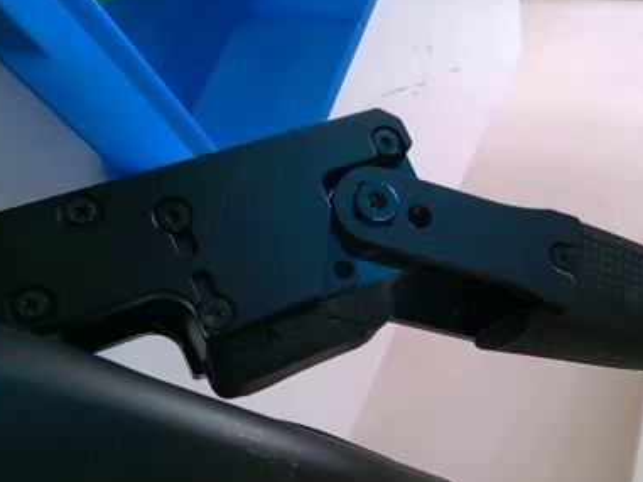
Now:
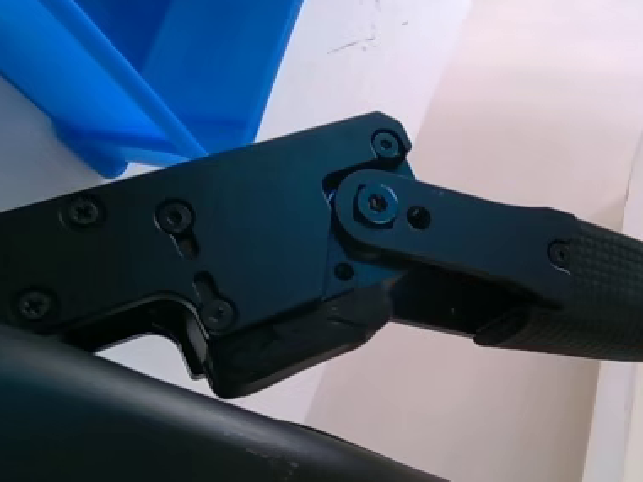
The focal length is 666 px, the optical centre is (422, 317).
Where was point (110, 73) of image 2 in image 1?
[161, 113]
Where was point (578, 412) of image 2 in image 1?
[617, 468]
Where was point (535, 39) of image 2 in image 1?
[583, 88]
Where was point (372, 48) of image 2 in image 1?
[421, 92]
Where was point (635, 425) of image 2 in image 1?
out of view
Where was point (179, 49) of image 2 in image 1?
[232, 90]
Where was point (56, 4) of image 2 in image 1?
[112, 44]
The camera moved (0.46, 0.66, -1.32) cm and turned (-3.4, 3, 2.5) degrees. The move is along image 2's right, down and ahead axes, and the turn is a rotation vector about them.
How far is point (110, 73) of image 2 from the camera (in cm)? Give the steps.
In image 1: (161, 113)
Lens distortion: small
Without the rotation = (161, 113) rotated by (3.4, -3, -2.5) degrees = (104, 77)
Parallax in x = 104 - 110 = -6 px, too small to triangulate
Estimated depth: about 23.8 cm
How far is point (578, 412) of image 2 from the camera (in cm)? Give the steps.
In image 1: (617, 468)
Lens distortion: small
Without the rotation = (617, 468) rotated by (3.4, -3, -2.5) degrees = (583, 418)
Parallax in y = 418 - 412 = 6 px, too small to triangulate
Estimated depth: about 91.7 cm
